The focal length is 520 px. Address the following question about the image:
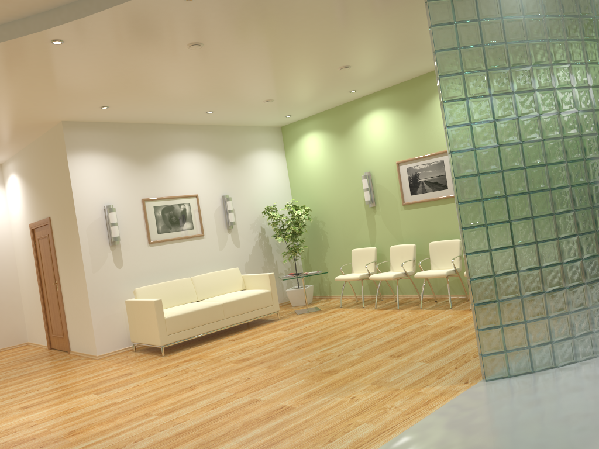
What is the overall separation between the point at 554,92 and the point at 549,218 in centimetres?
103

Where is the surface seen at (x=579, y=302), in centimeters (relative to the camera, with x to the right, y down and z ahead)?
(226, 63, 418)

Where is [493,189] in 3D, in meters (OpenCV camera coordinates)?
(1.52, -0.28, 4.06)

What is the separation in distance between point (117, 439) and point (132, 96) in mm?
4215

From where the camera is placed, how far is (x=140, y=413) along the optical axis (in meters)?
4.55

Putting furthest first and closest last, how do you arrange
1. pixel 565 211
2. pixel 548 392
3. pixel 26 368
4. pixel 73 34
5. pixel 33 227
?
1. pixel 33 227
2. pixel 26 368
3. pixel 73 34
4. pixel 565 211
5. pixel 548 392

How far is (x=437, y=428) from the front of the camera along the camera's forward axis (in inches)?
131

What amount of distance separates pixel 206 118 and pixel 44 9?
13.7ft

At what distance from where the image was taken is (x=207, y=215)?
8.66m

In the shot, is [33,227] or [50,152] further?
[33,227]

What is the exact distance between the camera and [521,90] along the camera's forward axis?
4109 millimetres

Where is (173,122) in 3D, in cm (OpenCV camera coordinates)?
(-202, -163, 830)

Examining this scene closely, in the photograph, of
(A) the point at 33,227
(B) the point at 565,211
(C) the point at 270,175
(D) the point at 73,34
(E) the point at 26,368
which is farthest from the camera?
(C) the point at 270,175

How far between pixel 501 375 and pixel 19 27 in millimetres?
4875

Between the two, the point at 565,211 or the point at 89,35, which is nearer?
the point at 565,211

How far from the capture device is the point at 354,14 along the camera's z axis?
5010 mm

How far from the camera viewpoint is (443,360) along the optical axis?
4.74 metres

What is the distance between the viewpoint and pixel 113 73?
5616mm

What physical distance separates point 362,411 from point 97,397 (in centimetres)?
293

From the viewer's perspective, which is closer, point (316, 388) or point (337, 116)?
point (316, 388)

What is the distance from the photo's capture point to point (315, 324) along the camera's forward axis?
7350mm

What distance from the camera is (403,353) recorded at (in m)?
5.17

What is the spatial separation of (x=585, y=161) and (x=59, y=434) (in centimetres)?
491
